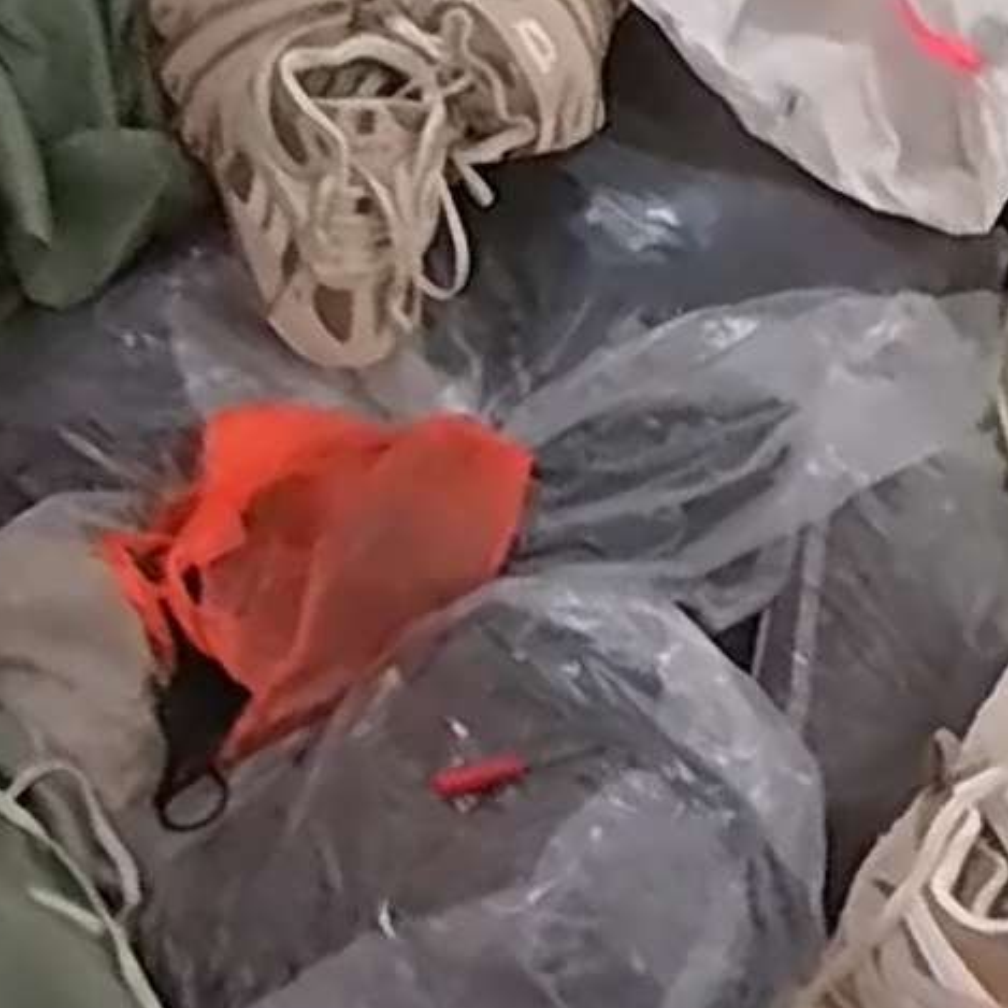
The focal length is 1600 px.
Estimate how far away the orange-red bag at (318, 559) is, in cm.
102.2
